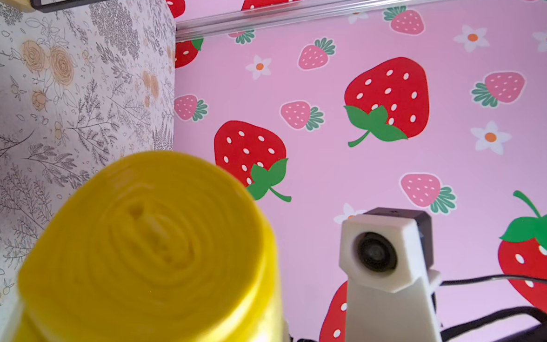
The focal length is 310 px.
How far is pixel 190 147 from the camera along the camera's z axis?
706 millimetres

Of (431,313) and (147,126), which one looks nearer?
(431,313)

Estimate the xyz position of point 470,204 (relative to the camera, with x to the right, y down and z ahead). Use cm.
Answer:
(35.0, 5.6, 67.7)

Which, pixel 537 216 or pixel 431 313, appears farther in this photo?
pixel 537 216

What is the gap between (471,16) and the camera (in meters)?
0.760

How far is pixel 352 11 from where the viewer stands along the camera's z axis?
0.769 m

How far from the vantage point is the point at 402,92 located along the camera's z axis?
72.7 cm

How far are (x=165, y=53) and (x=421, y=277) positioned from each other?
0.610m

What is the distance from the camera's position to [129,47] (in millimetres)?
448

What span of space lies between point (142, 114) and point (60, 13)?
20.9 cm

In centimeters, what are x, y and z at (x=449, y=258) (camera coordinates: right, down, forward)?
(30.4, 14.6, 65.6)

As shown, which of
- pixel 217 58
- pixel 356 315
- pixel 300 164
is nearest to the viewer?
pixel 356 315

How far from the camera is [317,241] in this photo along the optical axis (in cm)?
66.2

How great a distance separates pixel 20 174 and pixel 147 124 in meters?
0.288

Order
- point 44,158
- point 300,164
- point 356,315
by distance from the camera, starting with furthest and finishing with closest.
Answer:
point 300,164 > point 44,158 > point 356,315

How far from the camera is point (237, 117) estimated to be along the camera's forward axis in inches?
28.38

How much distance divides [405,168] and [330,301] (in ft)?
0.935

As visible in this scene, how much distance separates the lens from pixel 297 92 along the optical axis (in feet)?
2.399

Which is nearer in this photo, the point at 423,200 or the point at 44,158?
the point at 44,158

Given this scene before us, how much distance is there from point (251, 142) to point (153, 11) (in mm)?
326

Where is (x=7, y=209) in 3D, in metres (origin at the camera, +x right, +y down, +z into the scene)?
(-0.214, 0.030, 0.213)

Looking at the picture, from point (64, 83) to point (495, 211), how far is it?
0.735 meters

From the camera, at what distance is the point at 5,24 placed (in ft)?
0.707
